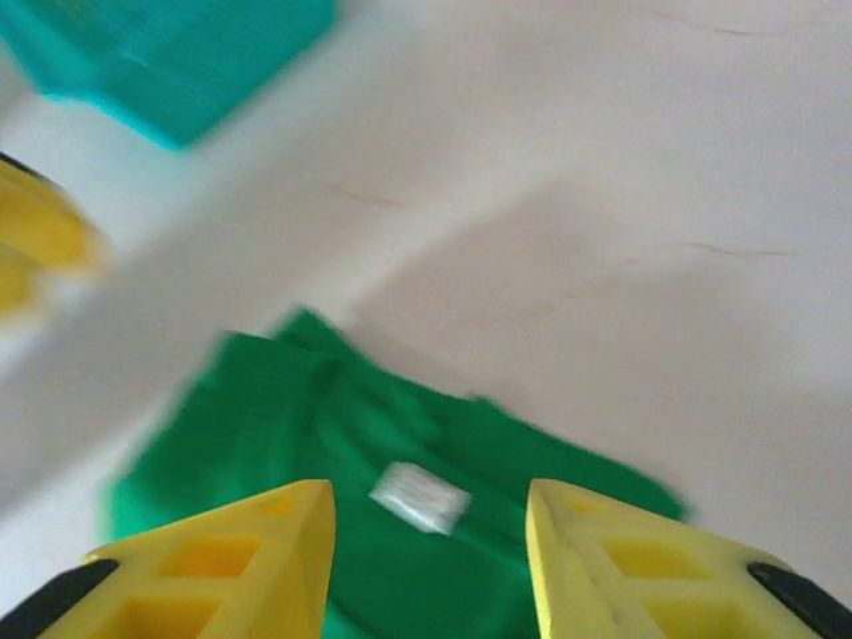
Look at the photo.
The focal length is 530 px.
fingertip-to-blurred teal block near (x=175, y=55) lateral offset: left by 17.9 cm
remaining TCP advance to the blurred teal block near (x=175, y=55): 33.8 cm
